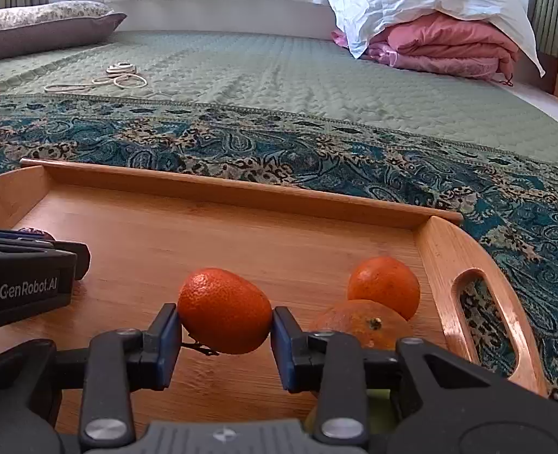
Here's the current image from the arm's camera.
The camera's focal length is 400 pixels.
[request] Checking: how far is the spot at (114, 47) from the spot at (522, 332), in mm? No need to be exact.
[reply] 1211
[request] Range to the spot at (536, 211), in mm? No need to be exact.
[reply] 383
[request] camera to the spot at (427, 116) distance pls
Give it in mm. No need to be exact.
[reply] 675
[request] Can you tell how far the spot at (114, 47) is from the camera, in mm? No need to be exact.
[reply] 1046
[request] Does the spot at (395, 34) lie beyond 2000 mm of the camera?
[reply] no
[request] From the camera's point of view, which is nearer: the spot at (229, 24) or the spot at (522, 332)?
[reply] spot at (522, 332)
